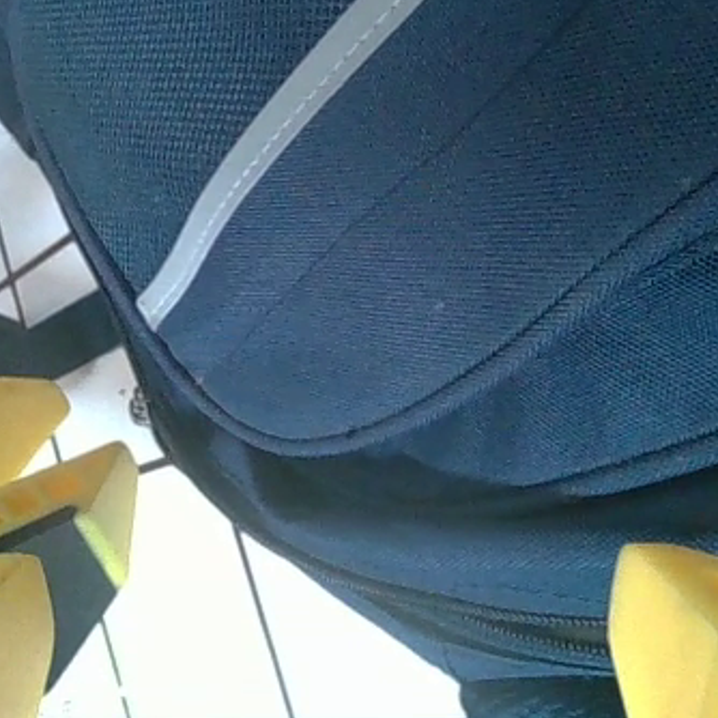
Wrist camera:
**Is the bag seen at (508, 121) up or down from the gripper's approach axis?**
Up

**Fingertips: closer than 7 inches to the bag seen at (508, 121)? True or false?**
True

